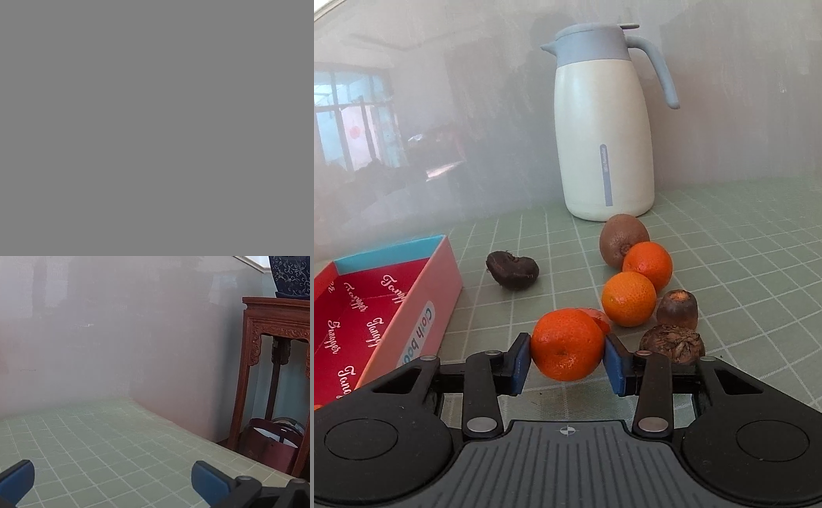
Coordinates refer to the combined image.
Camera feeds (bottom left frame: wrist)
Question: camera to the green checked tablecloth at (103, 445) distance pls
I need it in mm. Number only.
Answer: 396

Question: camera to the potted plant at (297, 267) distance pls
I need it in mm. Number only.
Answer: 628

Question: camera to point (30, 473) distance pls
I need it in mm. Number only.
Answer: 108

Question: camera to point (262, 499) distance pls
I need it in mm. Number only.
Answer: 79

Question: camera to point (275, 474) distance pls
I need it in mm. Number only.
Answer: 321

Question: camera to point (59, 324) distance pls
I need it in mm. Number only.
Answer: 527

